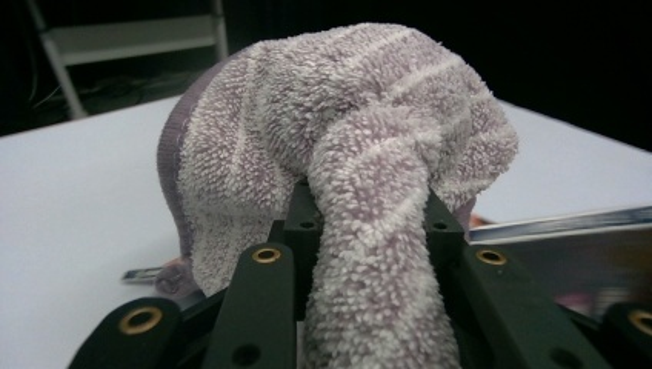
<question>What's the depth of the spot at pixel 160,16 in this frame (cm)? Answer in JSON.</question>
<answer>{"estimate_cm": 160.3}</answer>
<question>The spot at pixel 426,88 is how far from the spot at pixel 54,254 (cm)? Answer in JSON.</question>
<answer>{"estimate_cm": 24.3}</answer>
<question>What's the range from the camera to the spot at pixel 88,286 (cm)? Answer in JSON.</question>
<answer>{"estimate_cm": 19.5}</answer>
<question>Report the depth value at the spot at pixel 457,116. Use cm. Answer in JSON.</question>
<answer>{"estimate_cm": 9.7}</answer>
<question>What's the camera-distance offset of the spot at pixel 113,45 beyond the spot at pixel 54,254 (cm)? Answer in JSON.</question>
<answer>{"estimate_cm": 127.0}</answer>
